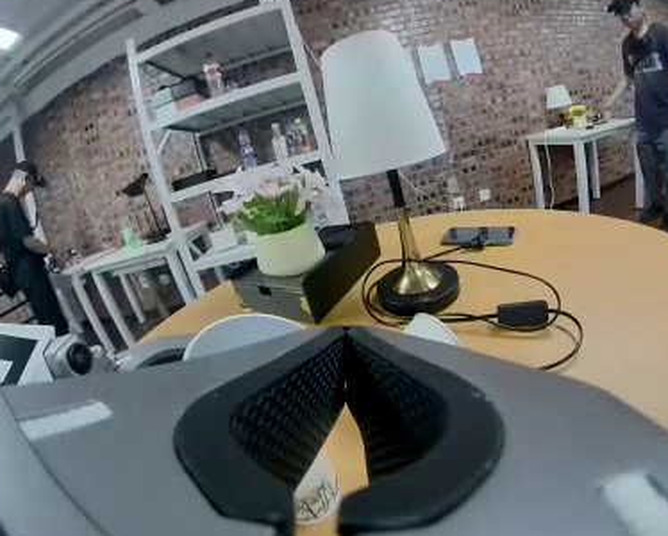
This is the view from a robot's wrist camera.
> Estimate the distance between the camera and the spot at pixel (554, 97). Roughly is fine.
5 ft
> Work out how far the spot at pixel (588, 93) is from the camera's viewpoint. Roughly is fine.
5 ft
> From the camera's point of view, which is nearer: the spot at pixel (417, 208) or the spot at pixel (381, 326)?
the spot at pixel (381, 326)
